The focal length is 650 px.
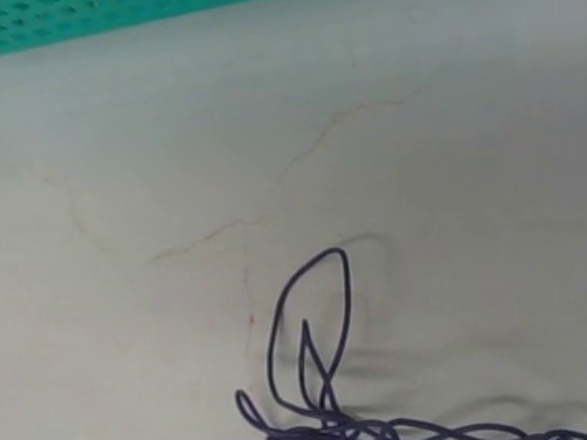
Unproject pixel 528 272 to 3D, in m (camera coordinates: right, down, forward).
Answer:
(0.070, 0.016, 0.204)

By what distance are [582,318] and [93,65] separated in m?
0.200

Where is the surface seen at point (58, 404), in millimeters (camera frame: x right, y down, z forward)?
(-88, 69, 231)

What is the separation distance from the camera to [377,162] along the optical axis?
224mm

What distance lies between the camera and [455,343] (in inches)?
8.03

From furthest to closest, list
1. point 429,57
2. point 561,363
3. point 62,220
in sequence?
point 62,220, point 429,57, point 561,363

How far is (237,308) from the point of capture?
223mm

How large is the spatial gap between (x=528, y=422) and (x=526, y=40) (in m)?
0.119

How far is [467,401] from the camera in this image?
0.653 ft

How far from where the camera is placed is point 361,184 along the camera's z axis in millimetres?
223

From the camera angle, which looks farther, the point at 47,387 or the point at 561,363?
the point at 47,387

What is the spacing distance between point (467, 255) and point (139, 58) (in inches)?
5.73

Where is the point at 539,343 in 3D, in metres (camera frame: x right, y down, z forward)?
(0.072, 0.036, 0.199)

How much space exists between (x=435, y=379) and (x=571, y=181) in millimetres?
72

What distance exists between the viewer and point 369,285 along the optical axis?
214 millimetres

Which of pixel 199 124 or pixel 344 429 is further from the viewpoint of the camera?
pixel 199 124

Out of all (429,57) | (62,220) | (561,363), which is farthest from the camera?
(62,220)

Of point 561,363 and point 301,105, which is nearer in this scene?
point 561,363

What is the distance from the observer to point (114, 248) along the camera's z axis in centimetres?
24.1

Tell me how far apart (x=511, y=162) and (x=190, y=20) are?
5.13 inches

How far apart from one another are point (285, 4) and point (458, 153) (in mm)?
86

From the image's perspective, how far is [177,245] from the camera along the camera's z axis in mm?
235

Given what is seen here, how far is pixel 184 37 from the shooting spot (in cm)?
25.5
